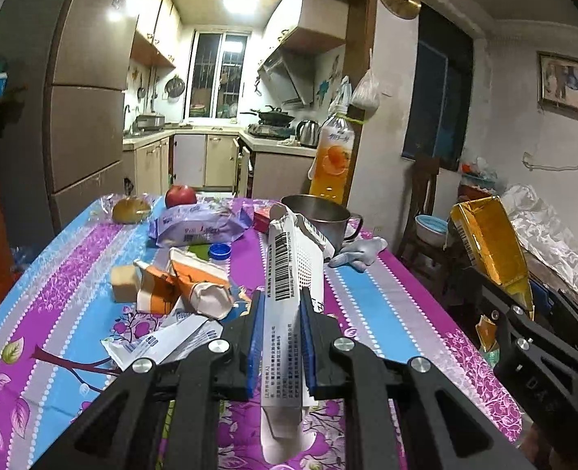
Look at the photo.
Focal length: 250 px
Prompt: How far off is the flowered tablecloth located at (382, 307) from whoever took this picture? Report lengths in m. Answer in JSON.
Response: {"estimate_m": 0.38}

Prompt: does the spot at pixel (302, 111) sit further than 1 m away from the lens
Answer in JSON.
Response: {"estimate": true}

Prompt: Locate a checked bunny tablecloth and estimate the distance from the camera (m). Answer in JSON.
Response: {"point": null, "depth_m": null}

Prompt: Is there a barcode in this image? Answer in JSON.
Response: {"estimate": true}

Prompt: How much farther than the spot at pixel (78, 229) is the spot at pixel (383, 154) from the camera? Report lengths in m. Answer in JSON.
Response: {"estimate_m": 1.07}

